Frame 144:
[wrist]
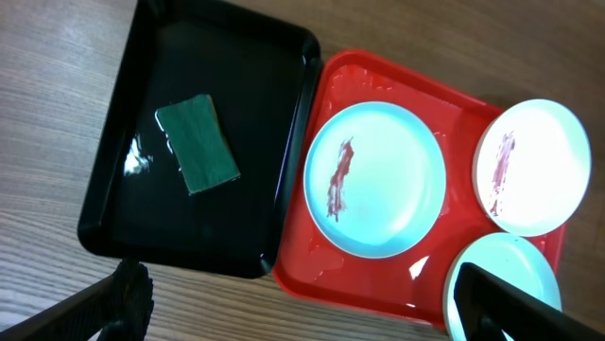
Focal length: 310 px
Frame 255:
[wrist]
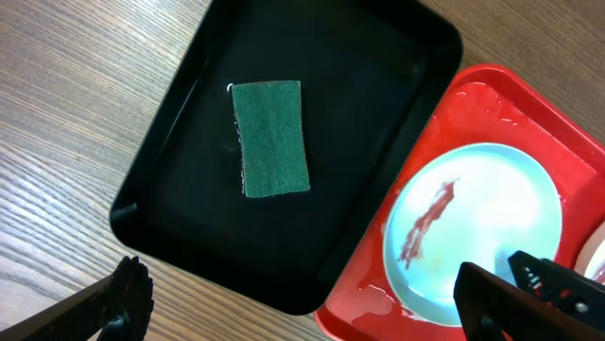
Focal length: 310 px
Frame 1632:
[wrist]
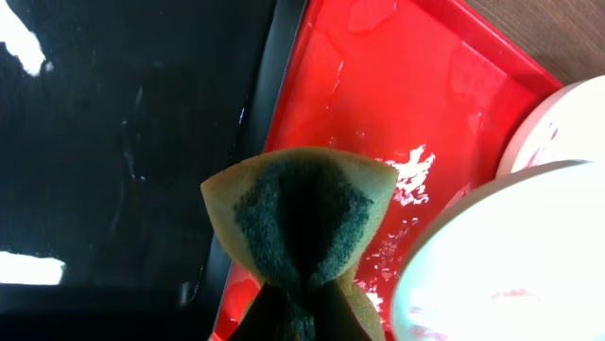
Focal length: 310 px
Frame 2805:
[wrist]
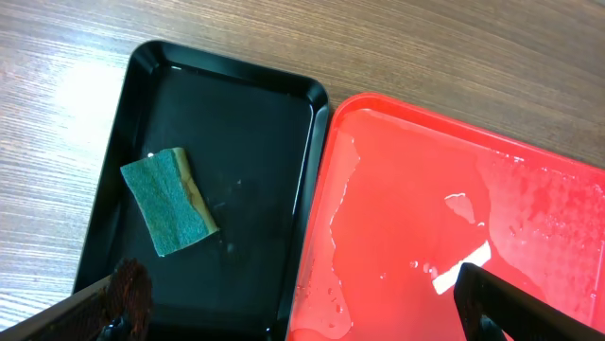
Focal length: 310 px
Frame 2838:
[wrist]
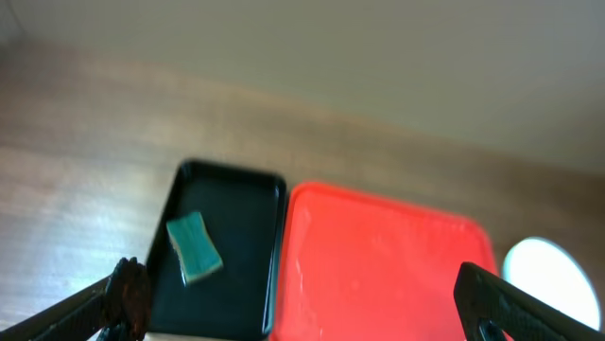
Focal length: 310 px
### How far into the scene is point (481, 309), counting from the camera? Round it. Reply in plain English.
The depth is 8 cm.

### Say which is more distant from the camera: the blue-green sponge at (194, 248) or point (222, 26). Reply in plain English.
Point (222, 26) is farther.

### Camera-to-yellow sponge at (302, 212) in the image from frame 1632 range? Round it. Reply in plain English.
Somewhere near 8 cm.

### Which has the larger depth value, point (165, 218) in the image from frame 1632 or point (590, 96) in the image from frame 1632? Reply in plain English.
That would be point (590, 96) in the image from frame 1632.

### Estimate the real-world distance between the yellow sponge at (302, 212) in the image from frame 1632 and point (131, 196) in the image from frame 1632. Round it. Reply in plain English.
Straight line: 14 cm.

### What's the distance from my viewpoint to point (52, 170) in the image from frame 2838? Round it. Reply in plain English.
Estimated at 49 cm.

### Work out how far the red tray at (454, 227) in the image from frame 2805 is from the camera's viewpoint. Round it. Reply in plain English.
Maybe 36 cm.

